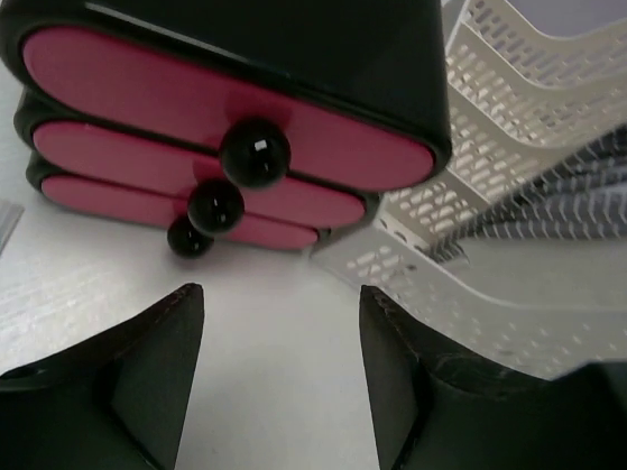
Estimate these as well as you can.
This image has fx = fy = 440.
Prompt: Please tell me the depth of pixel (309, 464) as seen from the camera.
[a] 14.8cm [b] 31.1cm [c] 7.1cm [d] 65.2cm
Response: b

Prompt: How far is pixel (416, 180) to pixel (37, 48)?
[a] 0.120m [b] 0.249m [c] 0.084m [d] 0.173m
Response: d

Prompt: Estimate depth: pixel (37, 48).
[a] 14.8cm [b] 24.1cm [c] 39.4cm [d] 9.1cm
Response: a

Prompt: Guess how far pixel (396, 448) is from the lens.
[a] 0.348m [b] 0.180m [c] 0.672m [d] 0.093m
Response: d

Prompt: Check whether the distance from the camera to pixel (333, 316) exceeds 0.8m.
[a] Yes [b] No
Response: b

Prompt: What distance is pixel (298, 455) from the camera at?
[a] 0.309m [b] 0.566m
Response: a

